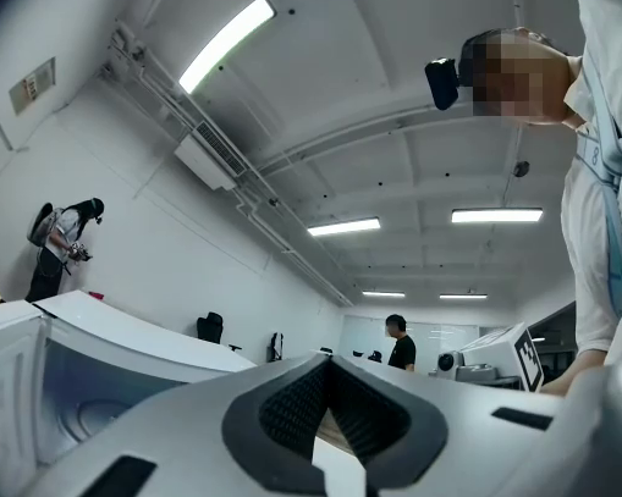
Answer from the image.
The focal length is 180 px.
Q1. I want to know how far pixel [177, 271] is from pixel [161, 276]. Use meters.
A1. 0.25 metres

Q2. I want to know how far pixel [484, 165] is from pixel [205, 277]. Use meters.
A2. 4.50 metres

Q3. I want to know how far pixel [343, 149] is from pixel [445, 281]. Use meters.
A3. 4.49 metres

Q4. please estimate depth for pixel [205, 277]
Use meters.
A4. 2.83 metres

